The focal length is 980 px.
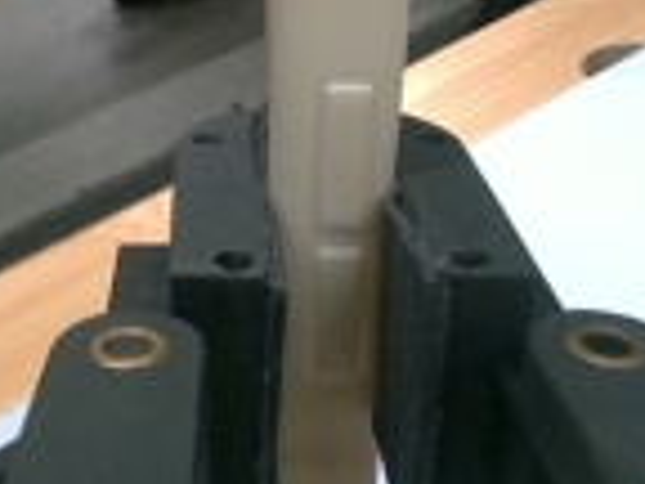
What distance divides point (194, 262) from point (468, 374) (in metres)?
0.024

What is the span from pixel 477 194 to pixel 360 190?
0.011m

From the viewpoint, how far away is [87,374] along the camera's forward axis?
0.069 meters

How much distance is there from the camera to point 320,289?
0.309 feet

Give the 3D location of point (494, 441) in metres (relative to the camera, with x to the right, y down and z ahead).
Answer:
(0.014, 0.016, 0.083)

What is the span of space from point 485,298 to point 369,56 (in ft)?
0.075

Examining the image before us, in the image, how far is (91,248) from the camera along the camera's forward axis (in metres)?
0.418

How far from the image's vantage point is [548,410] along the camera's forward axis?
0.072 metres

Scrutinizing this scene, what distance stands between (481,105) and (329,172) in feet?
1.338

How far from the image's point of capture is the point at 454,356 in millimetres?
80

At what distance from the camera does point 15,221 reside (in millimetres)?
1447

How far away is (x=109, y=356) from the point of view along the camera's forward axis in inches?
2.90

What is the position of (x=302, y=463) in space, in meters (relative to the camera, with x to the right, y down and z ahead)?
(-0.002, 0.022, 0.099)

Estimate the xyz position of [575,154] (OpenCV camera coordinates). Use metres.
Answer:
(0.102, -0.037, 0.412)

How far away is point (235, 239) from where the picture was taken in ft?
0.279

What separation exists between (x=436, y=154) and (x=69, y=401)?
48mm

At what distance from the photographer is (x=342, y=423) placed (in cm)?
9.9

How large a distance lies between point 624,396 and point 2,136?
1.679 m
